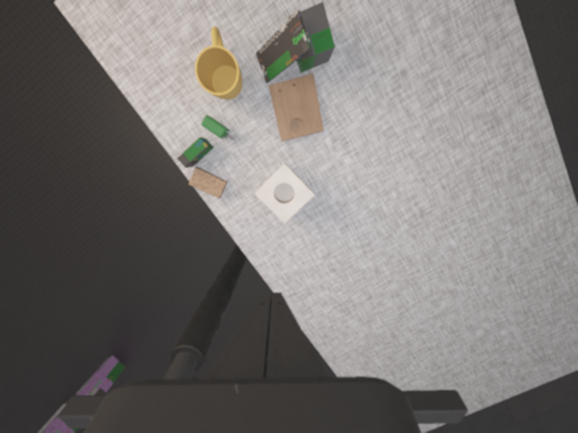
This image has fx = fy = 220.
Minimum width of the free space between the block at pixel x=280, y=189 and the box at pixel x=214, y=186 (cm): 6.6
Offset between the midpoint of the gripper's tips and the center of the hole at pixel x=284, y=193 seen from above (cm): 0.2
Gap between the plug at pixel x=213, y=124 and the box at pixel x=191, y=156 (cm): 1.9
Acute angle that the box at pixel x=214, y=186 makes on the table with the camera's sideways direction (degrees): 27
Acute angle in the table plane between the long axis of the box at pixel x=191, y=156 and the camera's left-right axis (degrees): 39
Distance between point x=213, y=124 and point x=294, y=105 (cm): 15.5
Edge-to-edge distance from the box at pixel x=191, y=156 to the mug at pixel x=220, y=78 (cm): 7.6
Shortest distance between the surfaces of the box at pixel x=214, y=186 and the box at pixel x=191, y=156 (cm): 0.6
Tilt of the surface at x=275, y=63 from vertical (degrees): 48
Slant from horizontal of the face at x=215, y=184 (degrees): 1
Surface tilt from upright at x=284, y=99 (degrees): 90
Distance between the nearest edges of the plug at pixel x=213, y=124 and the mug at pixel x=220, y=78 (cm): 3.5
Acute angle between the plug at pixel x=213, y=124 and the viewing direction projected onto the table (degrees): 56
